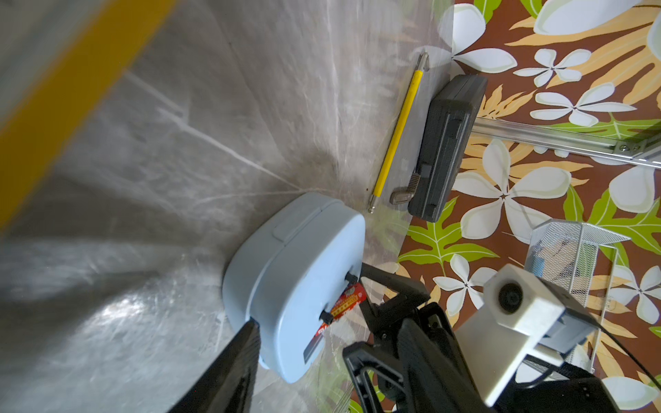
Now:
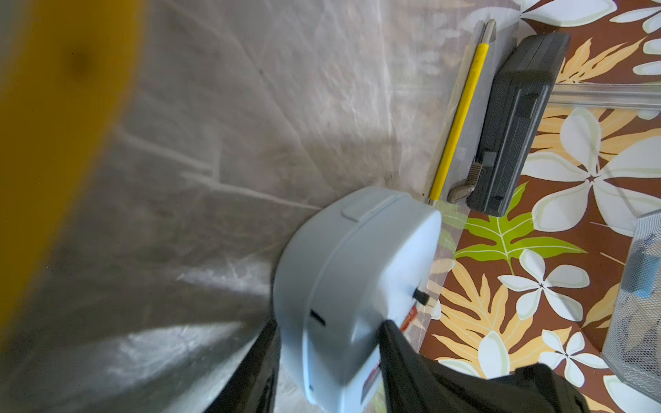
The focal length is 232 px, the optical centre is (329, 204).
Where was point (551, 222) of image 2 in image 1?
[474, 231]
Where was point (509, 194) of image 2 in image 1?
[441, 203]
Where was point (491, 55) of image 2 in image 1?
[427, 83]
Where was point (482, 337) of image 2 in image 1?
hidden
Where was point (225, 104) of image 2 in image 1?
[199, 62]
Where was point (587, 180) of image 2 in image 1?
[500, 197]
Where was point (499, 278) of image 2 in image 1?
[434, 279]
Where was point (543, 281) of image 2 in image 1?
[468, 281]
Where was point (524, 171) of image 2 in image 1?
[455, 187]
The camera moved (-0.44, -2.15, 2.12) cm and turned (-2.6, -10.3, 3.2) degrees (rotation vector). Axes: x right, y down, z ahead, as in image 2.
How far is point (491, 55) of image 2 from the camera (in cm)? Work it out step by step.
In image 1: (427, 83)
Lens distortion: small, but non-square pixels can throw off triangulation
Depth ~ 27.4 cm
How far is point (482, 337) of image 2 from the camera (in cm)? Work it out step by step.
In image 1: hidden, so can't triangulate
Depth ~ 56.1 cm
